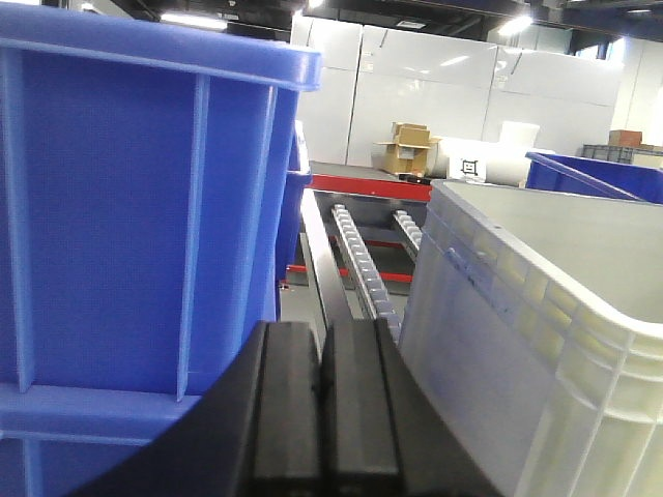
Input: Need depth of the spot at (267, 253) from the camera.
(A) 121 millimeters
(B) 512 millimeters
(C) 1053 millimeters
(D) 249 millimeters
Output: D
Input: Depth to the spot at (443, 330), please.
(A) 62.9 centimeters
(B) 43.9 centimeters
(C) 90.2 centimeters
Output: B
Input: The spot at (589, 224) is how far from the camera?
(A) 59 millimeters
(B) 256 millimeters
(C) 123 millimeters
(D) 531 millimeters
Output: D
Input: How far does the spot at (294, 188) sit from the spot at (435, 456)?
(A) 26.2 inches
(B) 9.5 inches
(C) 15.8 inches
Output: A
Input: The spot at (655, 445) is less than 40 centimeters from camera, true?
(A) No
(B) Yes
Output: B
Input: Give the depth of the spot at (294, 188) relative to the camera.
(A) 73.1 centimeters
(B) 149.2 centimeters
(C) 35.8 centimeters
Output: A
